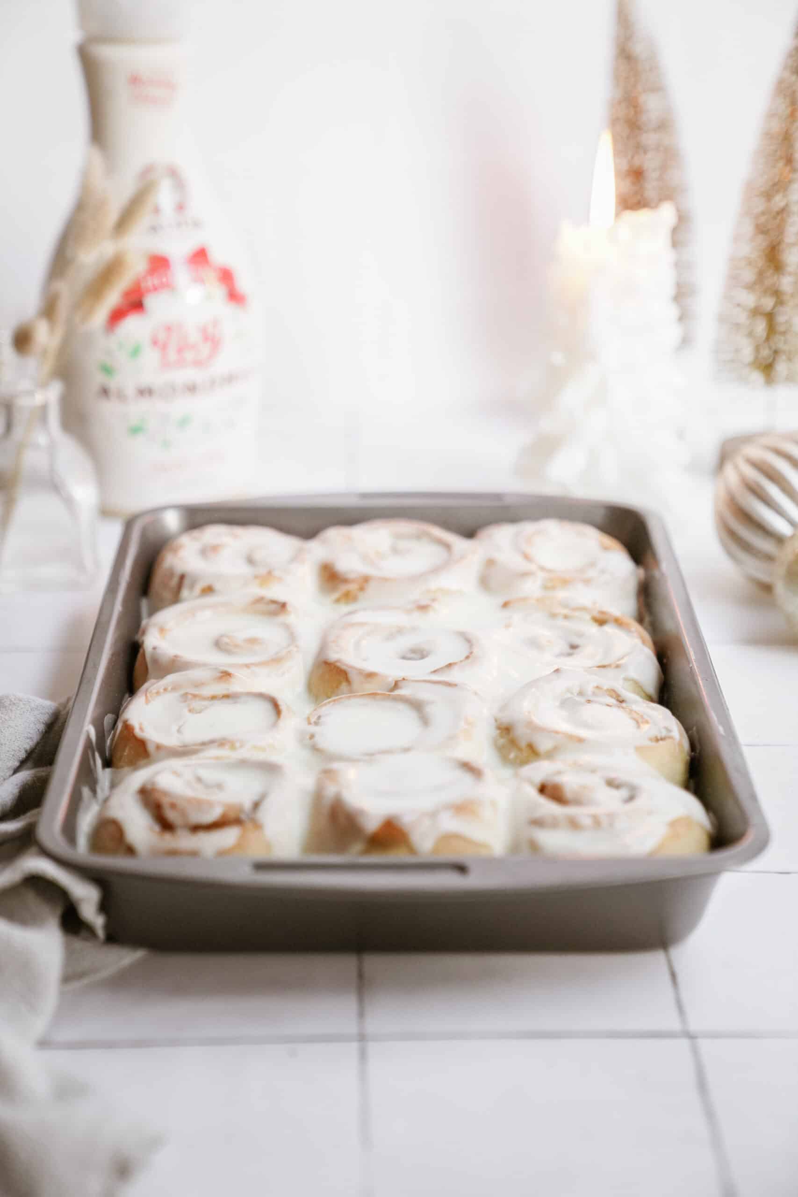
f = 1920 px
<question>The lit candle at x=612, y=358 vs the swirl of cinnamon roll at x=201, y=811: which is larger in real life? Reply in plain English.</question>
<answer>the lit candle</answer>
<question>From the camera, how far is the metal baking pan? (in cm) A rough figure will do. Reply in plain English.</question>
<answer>58 cm, roughly.</answer>
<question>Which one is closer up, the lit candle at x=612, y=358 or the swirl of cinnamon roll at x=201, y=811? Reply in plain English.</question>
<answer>The swirl of cinnamon roll sits closer.</answer>
